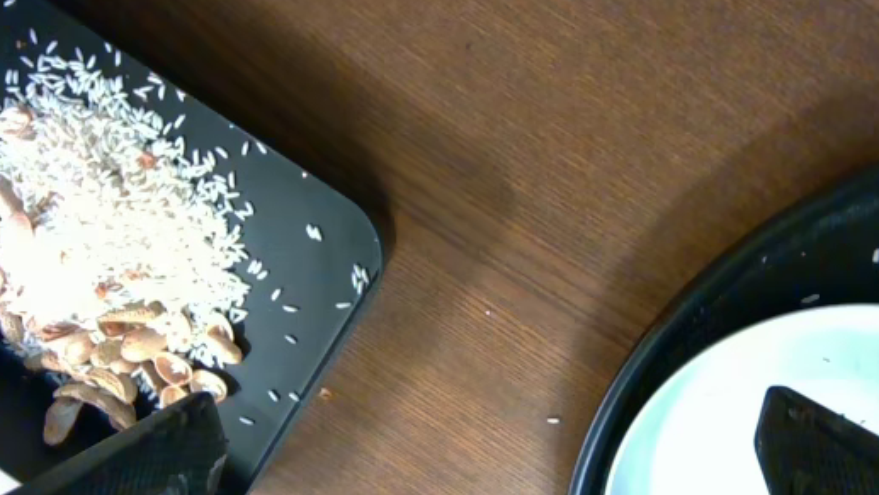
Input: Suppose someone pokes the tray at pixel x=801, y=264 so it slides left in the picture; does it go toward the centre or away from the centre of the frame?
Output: toward the centre
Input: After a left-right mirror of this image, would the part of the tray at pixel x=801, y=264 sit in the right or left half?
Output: left
